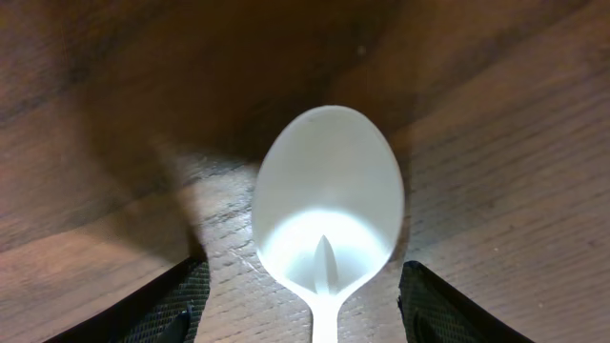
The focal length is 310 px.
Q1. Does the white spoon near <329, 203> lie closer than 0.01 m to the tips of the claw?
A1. no

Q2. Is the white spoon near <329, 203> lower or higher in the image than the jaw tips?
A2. higher

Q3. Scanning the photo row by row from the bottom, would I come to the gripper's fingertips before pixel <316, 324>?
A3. no

